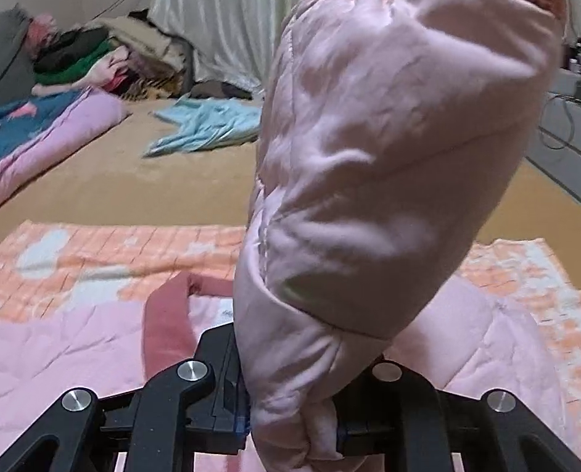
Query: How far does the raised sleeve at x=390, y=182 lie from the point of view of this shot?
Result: 0.057 metres
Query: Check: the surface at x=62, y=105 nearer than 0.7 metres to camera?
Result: no
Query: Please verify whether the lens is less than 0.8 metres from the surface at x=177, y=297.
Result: yes
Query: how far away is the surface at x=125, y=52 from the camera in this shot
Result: 1.764 metres
